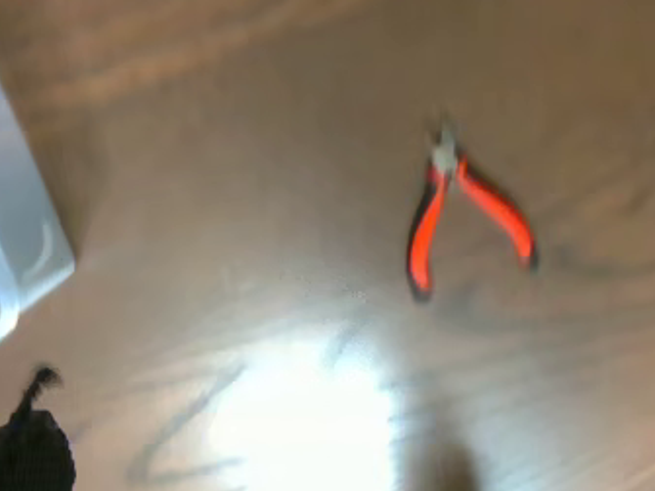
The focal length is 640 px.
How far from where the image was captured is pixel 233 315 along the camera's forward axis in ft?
1.35

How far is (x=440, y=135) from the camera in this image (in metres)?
0.38

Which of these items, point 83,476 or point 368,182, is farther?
point 83,476

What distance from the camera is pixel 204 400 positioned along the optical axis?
16.68 inches

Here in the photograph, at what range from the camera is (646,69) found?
0.37 meters

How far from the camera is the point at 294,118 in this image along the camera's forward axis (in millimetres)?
385

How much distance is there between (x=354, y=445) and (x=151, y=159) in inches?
8.89

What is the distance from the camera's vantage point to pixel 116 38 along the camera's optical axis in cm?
38.2

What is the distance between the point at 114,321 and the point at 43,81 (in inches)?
6.07

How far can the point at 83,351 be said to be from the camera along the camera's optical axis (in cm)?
42.2

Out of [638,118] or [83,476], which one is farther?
[83,476]

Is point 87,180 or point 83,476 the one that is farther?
point 83,476

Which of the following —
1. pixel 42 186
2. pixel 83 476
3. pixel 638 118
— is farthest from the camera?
pixel 83 476

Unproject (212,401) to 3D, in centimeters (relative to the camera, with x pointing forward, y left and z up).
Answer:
(42.4, 7.5, -10.2)

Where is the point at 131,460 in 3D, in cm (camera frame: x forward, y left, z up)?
(43.5, 13.0, -14.4)

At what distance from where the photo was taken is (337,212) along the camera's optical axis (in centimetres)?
39.5

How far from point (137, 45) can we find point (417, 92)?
16.9 centimetres

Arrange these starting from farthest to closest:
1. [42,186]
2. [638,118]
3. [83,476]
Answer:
[83,476], [42,186], [638,118]

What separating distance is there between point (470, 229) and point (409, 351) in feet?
0.29

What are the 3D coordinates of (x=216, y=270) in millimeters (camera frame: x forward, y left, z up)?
(407, 69, -16)

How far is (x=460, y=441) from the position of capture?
0.42m

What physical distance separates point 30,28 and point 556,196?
33.3 cm

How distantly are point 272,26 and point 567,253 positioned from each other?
22.8cm
